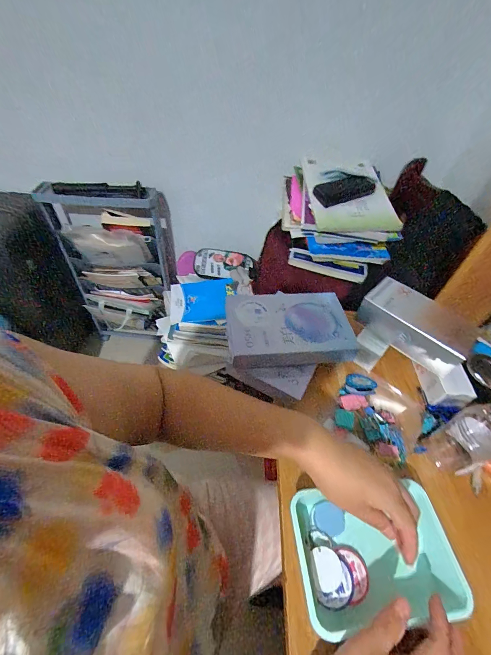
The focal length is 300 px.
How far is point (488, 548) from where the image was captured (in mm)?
392

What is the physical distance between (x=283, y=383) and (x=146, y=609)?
11.97 inches

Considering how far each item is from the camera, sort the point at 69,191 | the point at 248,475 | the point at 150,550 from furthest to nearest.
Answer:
1. the point at 69,191
2. the point at 248,475
3. the point at 150,550

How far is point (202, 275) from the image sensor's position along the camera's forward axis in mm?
1084

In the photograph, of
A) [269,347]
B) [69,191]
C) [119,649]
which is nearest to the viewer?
[119,649]

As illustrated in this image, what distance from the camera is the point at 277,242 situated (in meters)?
0.81

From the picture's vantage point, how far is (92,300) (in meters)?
1.07

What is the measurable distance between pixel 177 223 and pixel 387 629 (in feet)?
4.52

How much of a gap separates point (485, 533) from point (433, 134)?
1.01 metres

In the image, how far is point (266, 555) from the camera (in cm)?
49.8

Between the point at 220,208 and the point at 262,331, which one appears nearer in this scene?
the point at 262,331

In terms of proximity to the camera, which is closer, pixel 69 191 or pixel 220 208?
pixel 69 191

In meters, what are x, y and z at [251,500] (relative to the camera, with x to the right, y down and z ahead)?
(0.010, 0.305, 0.526)

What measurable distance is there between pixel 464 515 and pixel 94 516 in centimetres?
47.5

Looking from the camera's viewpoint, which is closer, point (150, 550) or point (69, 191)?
point (150, 550)

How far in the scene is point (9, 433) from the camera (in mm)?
201

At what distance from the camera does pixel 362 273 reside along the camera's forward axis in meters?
0.80

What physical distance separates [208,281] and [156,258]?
20.1cm

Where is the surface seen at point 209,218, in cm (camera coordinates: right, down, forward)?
(-16.1, -48.8, 133.7)

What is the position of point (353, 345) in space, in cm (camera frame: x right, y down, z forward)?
(17.3, 2.9, 47.7)

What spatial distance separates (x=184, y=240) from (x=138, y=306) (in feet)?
1.59

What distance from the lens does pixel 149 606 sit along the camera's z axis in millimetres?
247

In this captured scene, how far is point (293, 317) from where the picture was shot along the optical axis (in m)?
0.51
